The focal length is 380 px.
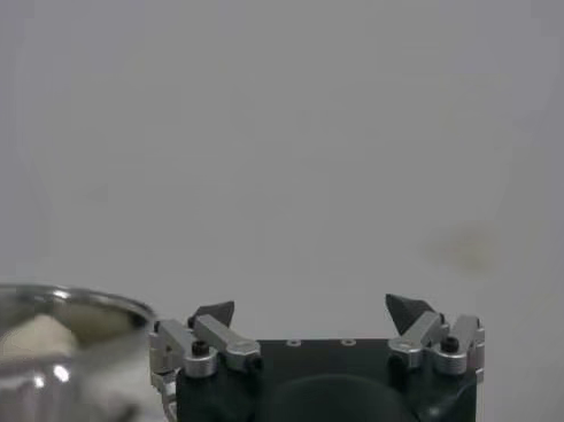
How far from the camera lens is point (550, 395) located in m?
0.525

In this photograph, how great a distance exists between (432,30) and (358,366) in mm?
626

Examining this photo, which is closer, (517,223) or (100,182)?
(517,223)

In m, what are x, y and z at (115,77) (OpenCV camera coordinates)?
(-0.305, -0.245, 0.704)

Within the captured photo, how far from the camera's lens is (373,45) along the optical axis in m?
0.626

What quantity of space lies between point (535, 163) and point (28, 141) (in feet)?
2.889

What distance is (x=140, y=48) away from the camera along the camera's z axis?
69.8 cm

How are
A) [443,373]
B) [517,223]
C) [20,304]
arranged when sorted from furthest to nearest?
[517,223] → [20,304] → [443,373]

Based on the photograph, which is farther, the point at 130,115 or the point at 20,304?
the point at 130,115

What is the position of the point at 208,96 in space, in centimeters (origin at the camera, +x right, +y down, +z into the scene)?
(-12.7, -19.7, 66.2)

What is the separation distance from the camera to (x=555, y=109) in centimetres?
57.2

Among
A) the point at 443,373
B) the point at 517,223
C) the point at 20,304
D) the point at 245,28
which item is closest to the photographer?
the point at 443,373

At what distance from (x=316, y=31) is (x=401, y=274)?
1.404 feet

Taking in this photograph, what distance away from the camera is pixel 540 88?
578mm

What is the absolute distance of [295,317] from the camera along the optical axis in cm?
58.9

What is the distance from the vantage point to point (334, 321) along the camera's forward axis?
1.903 ft

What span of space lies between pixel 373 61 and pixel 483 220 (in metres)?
0.310

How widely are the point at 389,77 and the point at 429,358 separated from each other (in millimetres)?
553

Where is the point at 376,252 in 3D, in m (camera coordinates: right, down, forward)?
(0.147, 0.065, 0.583)

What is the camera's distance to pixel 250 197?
623 millimetres

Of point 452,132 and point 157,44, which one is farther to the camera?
point 157,44

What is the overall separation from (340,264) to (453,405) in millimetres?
461

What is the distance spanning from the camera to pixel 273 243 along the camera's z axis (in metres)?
0.608
